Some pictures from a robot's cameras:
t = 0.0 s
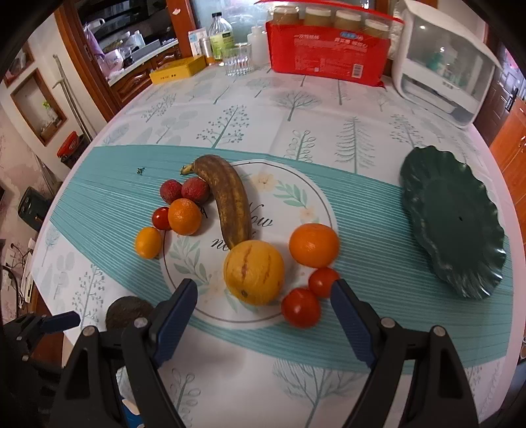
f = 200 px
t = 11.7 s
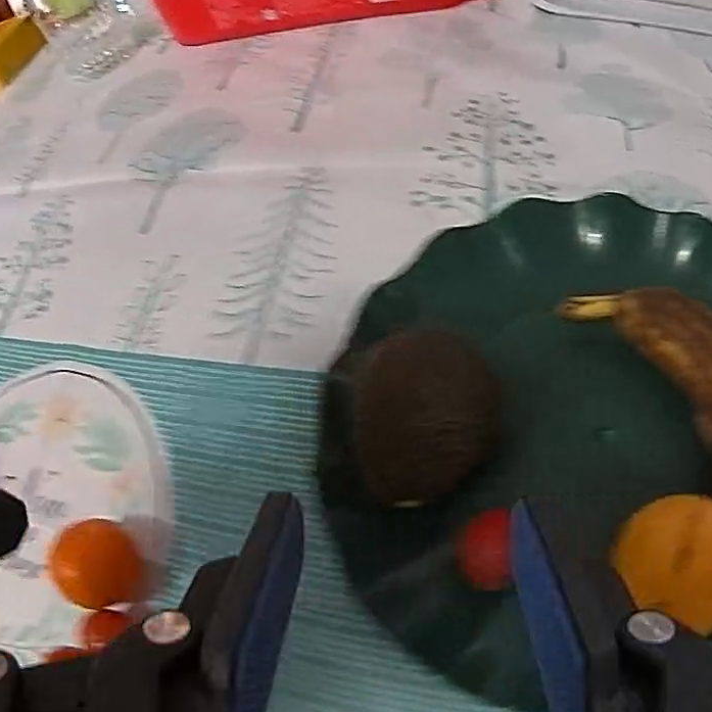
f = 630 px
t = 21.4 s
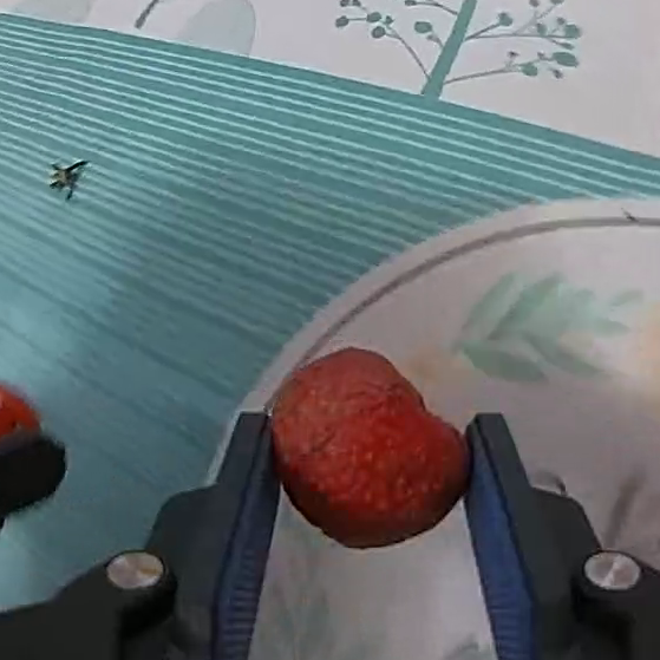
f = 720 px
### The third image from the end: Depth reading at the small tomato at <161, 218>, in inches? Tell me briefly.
Its depth is about 8.2 in.

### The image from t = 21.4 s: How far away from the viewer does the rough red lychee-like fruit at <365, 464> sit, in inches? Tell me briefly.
That's 4.1 in.

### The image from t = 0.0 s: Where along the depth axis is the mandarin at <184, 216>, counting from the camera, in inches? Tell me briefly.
Roughly 7.6 in from the viewpoint.

